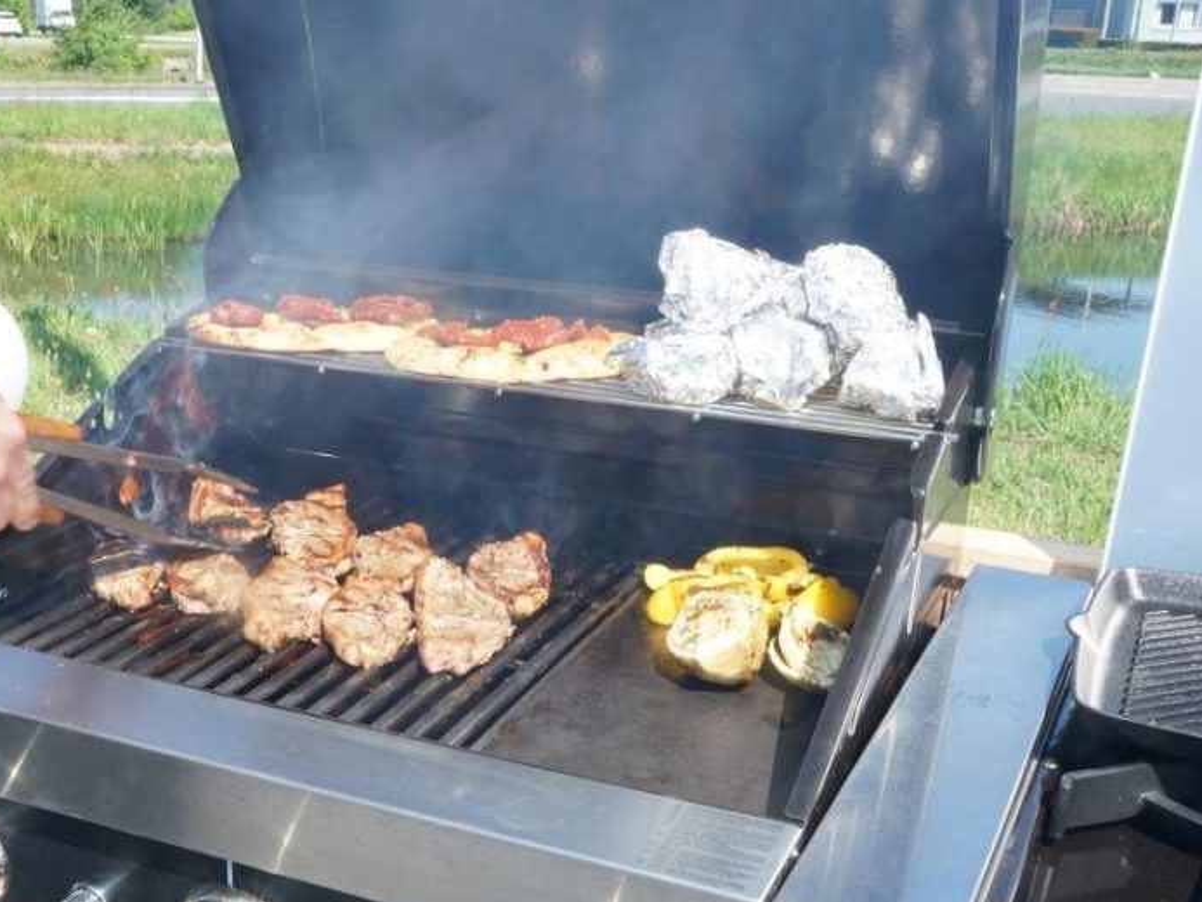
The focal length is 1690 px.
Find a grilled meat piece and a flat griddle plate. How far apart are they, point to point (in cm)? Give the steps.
Grilled meat piece: pixel (457, 618), depth ~ 132.8 cm
Flat griddle plate: pixel (659, 724), depth ~ 124.5 cm
Gap in the image plane ~ 18.0 cm
Depth gap = 132.8 - 124.5 = 8.3 cm
Total distance = sqrt(gap in the image plane**2 + depth gap**2) = sqrt(18.0**2 + 8.3**2) = 19.8 cm
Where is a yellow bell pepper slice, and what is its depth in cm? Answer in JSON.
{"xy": [753, 561], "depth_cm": 145.1}
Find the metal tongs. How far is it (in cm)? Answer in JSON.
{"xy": [130, 460], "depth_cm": 131.9}
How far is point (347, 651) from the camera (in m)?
1.303
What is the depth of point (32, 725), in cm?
115.2
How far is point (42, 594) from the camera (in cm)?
137.6
